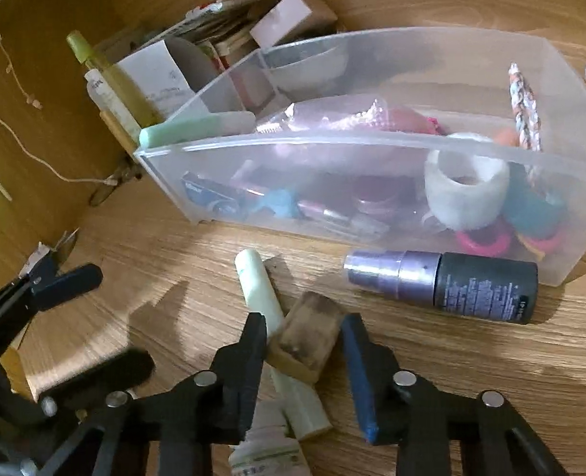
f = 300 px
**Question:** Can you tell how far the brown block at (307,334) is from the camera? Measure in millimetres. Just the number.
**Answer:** 116

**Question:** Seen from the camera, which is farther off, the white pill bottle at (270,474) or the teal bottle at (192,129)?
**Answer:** teal bottle

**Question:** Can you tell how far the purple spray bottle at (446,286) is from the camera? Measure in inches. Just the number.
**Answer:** 4.1

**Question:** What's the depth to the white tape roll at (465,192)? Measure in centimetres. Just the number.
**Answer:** 9.2

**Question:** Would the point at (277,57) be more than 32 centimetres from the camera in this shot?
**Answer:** nope

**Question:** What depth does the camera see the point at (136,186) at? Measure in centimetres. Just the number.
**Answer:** 33.8

